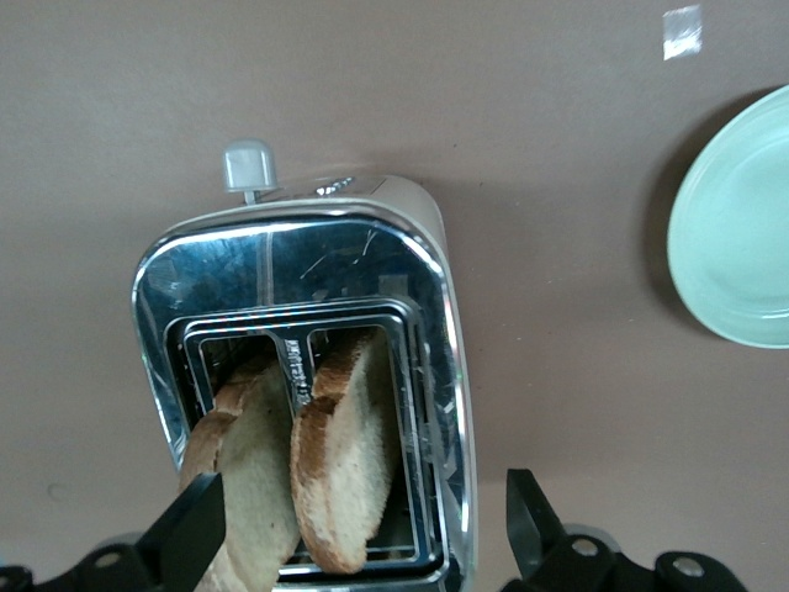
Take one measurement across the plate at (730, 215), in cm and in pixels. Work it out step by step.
Physical size ≈ 16.4 cm
Edge pixels: (728, 125), (728, 338)
Size in the image = 338 − 125 = 213 px
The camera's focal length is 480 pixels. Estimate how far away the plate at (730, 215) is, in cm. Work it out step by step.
Depth = focal length × physical size / size in the image = 480 × 16.4 / 213 = 37.0 cm
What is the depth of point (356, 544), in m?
0.220
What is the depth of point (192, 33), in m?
0.342
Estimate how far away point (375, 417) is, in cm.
23.6
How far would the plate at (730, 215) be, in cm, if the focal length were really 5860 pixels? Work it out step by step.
Depth = focal length × physical size / size in the image = 5860 × 16.4 / 213 = 451.2 cm
